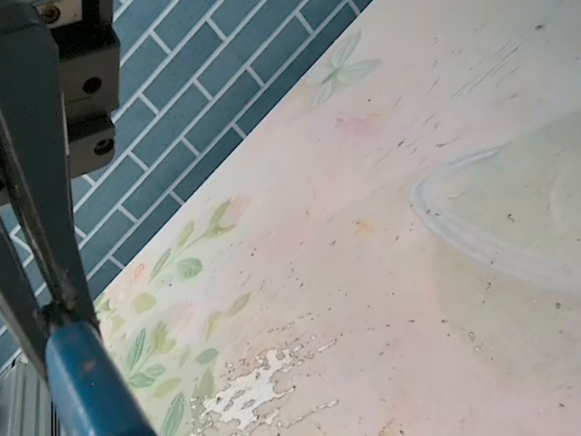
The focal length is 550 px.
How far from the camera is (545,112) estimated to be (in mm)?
444

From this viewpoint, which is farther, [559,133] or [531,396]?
[559,133]

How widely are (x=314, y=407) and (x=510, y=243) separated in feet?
0.540

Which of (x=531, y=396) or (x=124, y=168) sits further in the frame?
(x=124, y=168)

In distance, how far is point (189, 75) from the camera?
28.52 inches

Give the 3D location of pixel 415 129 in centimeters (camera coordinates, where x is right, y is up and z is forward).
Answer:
(10.4, 7.2, 52.0)

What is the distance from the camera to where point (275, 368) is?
0.447 m

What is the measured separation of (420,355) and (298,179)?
9.93 inches

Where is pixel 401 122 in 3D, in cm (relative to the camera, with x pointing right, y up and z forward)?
(9.6, 8.2, 54.0)

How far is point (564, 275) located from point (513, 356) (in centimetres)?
5.4

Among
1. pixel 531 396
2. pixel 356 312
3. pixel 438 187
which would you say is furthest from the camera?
pixel 438 187

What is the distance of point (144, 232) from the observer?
77.9cm

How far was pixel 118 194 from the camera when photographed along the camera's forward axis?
74.4cm

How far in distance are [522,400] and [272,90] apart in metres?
0.537

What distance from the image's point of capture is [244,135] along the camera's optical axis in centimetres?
78.7

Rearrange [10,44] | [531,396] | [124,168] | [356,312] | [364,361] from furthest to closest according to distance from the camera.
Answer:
[124,168] > [356,312] > [364,361] > [531,396] > [10,44]

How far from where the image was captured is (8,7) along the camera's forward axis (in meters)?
0.119

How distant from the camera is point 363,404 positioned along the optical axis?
0.383m

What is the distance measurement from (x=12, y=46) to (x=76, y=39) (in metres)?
0.033

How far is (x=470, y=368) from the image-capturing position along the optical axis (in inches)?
14.01

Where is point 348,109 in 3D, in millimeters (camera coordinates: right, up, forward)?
(55, 107, 612)
